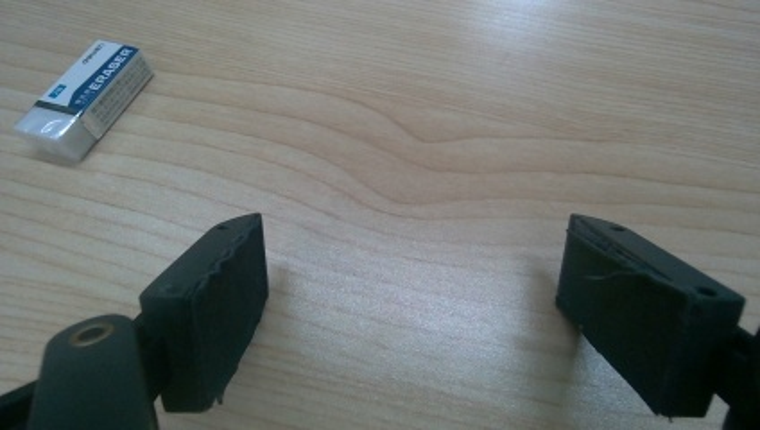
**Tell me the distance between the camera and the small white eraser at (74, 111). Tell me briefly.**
12.0 centimeters from the camera.

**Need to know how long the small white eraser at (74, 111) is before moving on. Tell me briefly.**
Roughly 4.4 centimeters at its longest.

